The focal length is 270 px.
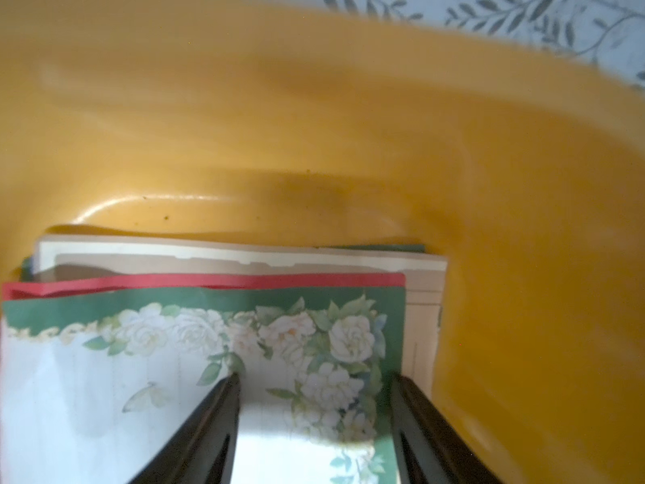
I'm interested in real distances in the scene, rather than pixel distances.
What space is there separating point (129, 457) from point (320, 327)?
0.229 ft

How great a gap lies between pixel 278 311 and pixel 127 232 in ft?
0.174

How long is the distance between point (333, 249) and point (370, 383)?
0.135ft

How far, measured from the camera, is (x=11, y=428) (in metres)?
0.080

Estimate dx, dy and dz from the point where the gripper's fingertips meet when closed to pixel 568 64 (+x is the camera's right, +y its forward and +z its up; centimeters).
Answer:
(9.0, 0.3, 10.9)

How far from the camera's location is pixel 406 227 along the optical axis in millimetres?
91

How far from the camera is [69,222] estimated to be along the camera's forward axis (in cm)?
8.3

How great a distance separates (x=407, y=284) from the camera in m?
0.088

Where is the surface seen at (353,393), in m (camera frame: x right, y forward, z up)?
(0.010, 0.086, -0.044)

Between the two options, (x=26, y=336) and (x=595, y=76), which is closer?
(x=26, y=336)

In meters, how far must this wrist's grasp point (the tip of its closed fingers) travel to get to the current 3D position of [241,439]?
0.028

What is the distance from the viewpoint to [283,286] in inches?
3.26

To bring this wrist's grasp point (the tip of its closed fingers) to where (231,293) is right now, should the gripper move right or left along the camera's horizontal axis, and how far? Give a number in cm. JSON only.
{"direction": "left", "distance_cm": 2.7}

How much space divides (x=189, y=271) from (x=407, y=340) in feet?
0.233

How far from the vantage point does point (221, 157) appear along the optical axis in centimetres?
8.5

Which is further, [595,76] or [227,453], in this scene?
[595,76]

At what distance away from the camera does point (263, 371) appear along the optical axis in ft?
0.275

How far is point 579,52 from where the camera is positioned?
0.325ft

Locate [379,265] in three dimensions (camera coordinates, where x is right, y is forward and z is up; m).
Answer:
(0.018, 0.086, -0.007)

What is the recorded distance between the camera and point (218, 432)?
7.1 cm

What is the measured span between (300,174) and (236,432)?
0.254 feet

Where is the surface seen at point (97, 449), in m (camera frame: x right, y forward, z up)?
(-0.069, 0.083, -0.059)

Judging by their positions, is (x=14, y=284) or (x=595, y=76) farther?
(x=595, y=76)

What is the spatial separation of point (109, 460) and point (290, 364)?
0.203ft

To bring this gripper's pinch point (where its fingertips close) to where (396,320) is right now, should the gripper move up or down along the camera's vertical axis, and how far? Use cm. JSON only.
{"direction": "up", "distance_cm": 2.6}
